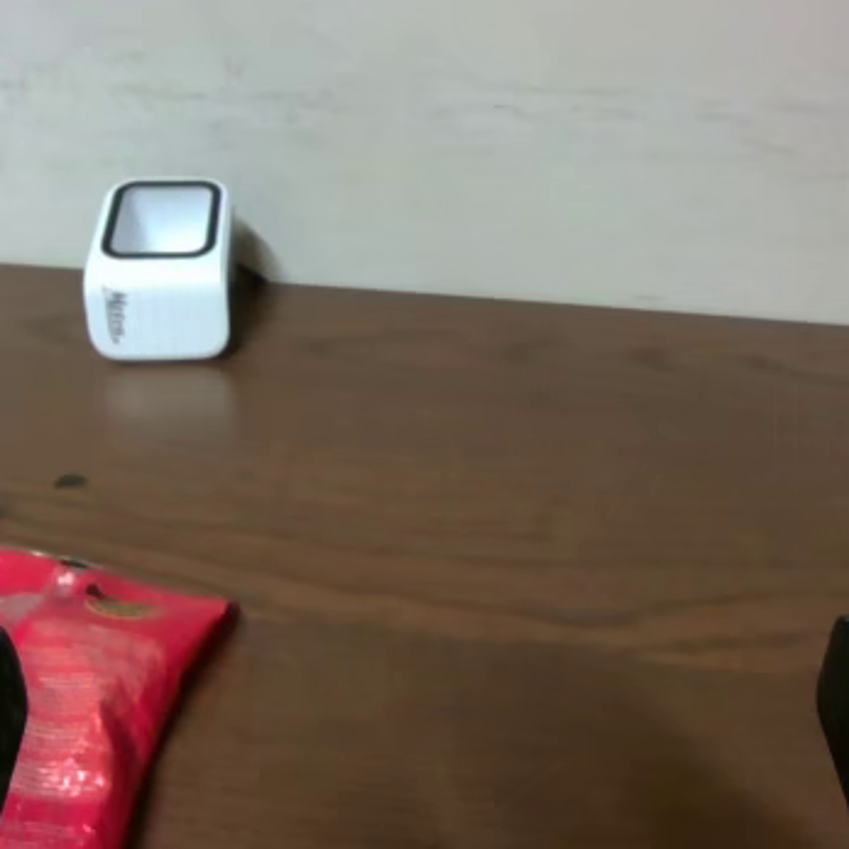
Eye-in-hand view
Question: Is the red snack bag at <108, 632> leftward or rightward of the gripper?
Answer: left

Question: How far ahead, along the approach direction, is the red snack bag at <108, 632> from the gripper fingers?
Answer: 14.4 centimeters

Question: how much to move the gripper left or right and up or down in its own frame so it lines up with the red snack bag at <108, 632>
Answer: 10.4 centimeters left and 11.4 centimeters down

